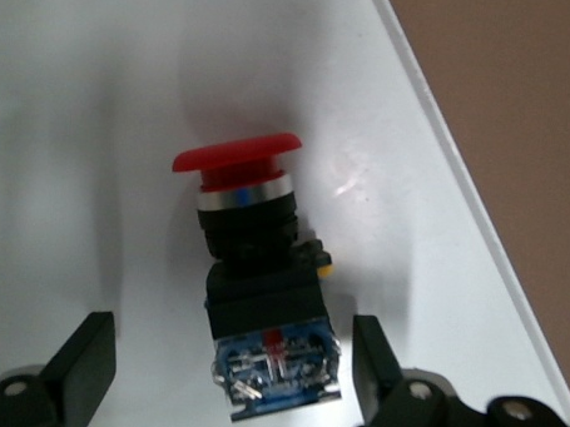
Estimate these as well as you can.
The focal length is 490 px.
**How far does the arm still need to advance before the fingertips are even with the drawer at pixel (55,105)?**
1.0 cm

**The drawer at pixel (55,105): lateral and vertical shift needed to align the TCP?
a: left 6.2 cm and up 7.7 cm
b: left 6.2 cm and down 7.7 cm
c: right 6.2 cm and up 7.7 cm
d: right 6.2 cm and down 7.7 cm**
a: left 6.2 cm and up 7.7 cm

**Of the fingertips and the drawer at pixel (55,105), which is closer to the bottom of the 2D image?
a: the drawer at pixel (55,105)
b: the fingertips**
b: the fingertips

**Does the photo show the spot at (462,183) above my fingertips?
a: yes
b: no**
a: yes

